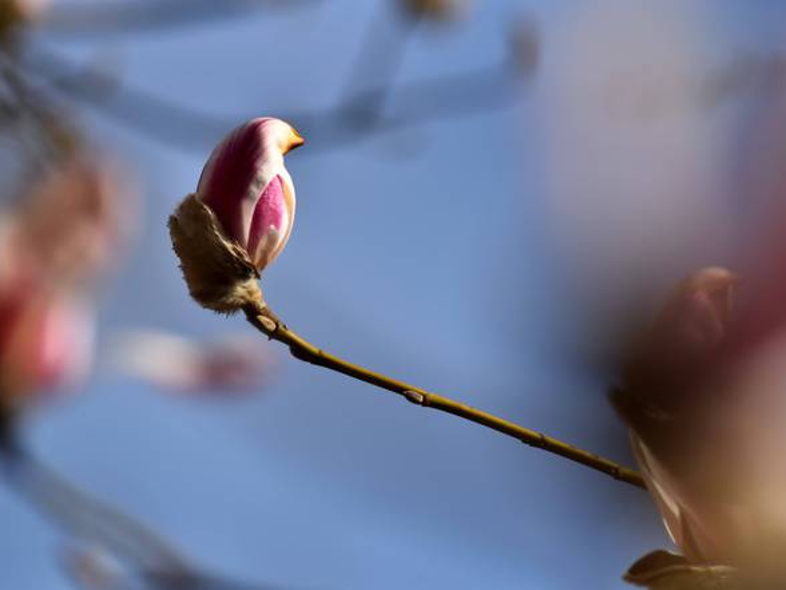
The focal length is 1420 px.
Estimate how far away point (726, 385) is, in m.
0.289
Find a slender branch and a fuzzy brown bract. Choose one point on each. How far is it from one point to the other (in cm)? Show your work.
Slender branch: at (432, 400), depth: about 36.0 cm
Fuzzy brown bract: at (211, 260), depth: about 37.9 cm
Difference in the image plane: about 6.8 cm
Depth difference = 37.9 - 36.0 = 1.9 cm
Straight-line distance = sqrt(difference in the image plane^2 + depth difference^2) = sqrt(6.8^2 + 1.9^2) = 7.1 cm
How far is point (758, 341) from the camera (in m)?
0.281
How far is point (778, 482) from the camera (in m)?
0.292
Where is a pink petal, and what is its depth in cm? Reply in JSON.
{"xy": [268, 224], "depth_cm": 38.9}
